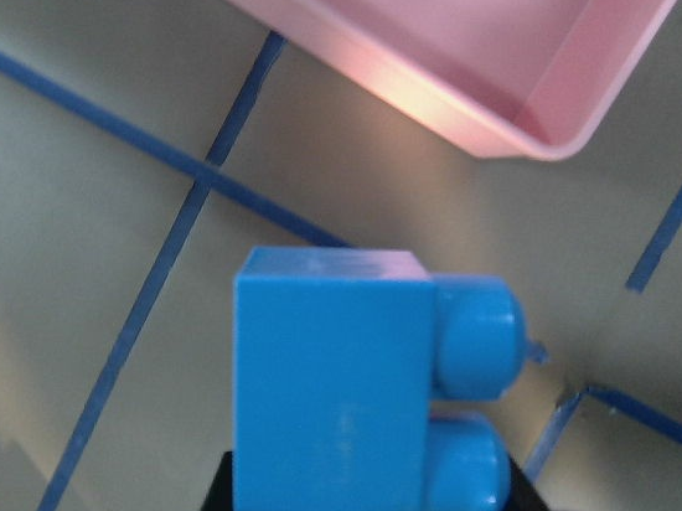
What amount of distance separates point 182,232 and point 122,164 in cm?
5.1

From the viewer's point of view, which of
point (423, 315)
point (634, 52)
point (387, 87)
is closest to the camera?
point (423, 315)

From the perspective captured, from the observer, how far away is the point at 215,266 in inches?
12.72

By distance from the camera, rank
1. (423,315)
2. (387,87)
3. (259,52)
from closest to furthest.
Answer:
1. (423,315)
2. (387,87)
3. (259,52)

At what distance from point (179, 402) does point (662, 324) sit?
278 millimetres

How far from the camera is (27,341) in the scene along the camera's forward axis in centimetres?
32.8

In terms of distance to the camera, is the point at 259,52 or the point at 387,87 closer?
the point at 387,87

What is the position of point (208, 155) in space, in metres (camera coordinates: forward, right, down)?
(0.317, -0.073, -0.055)

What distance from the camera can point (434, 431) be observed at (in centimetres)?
12.7

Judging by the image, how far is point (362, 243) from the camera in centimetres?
32.0

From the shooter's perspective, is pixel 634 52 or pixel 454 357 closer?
pixel 454 357

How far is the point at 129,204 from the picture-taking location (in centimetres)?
32.1

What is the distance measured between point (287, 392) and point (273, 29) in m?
0.249

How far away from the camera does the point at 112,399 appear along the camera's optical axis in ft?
1.083

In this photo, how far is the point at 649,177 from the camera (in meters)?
0.319

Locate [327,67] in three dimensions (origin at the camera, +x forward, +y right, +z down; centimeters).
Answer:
(31.4, -0.7, -10.2)

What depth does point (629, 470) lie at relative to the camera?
329 millimetres

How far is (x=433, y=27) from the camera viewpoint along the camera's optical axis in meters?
0.312

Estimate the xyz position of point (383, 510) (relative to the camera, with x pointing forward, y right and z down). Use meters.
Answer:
(0.116, 0.009, 0.052)

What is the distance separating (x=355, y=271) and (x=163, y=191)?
9.00 inches

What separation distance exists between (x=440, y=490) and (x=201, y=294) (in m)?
0.230

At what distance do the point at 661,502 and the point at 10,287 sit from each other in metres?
0.394

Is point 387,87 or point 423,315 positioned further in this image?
point 387,87
